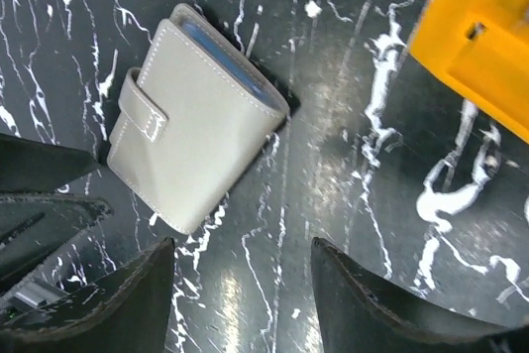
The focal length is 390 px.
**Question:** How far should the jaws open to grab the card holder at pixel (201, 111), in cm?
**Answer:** Close to 8.3 centimeters.

